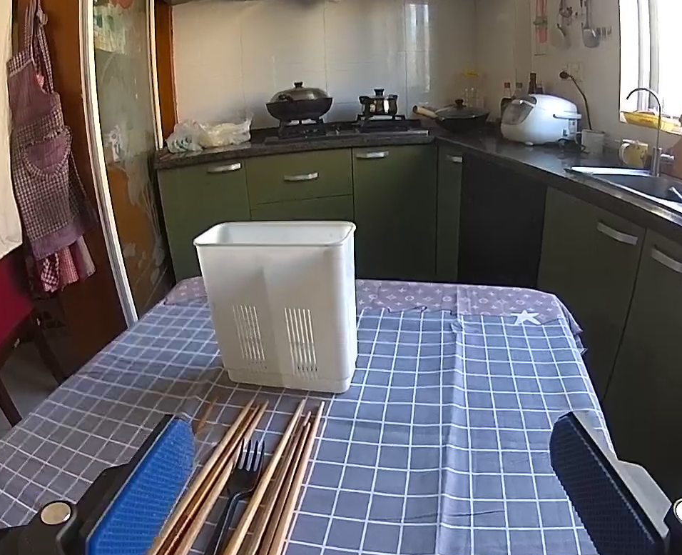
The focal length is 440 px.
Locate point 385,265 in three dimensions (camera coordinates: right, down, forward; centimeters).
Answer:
(21.7, -6.0, 214.0)

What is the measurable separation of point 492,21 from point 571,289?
1776 millimetres

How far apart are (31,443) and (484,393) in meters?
0.476

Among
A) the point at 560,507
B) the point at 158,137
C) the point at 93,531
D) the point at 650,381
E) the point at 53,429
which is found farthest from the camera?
the point at 158,137

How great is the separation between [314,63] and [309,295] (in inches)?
85.14

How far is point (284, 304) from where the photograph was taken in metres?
0.390

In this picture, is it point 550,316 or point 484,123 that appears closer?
point 550,316

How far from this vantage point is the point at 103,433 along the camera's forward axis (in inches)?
14.79

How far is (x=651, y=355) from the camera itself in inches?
29.40

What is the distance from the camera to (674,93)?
3.769ft

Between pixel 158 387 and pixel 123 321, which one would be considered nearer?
pixel 158 387

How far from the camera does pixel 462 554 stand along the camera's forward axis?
9.70 inches

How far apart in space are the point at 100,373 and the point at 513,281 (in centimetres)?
126.4

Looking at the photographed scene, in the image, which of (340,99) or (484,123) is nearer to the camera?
(484,123)

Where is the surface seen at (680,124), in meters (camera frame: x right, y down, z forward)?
(1.111, -0.530, 1.073)

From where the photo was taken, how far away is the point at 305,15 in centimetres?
208.3

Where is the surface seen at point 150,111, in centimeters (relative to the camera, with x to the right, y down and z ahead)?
(-88.5, -76.8, 179.6)

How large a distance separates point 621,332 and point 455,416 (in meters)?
0.711

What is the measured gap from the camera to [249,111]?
2.229 meters

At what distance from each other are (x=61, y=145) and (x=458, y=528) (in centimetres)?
143.7

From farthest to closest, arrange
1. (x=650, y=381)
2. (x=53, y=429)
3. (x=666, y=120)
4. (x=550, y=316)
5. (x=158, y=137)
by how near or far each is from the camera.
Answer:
1. (x=158, y=137)
2. (x=666, y=120)
3. (x=650, y=381)
4. (x=550, y=316)
5. (x=53, y=429)

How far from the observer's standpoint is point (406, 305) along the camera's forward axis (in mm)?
589

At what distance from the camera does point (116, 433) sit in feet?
1.239
